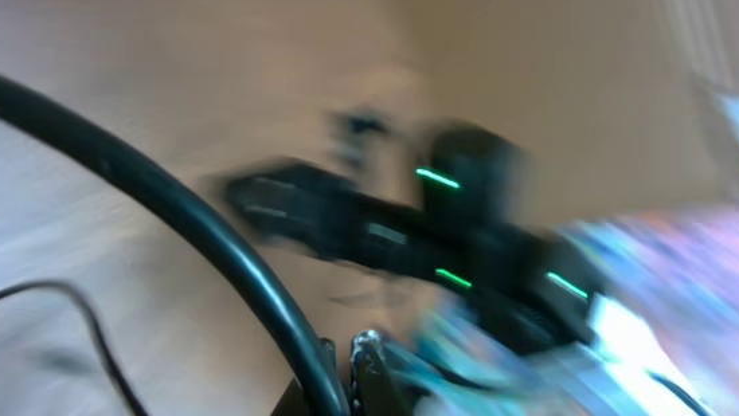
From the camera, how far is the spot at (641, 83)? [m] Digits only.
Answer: 0.710
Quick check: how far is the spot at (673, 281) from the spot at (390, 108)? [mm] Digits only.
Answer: 625
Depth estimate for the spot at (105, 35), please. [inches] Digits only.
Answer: 18.7
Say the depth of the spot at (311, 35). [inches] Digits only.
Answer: 28.1
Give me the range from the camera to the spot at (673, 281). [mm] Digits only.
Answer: 839
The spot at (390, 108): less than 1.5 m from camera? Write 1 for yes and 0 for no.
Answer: 1
